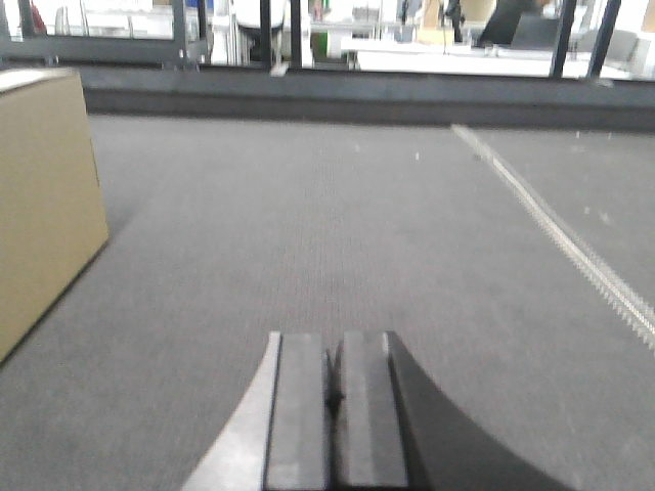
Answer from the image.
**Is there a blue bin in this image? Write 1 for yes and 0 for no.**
0

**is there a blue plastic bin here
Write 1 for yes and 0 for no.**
0

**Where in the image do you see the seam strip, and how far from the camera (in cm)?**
column 564, row 239, 51.9 cm

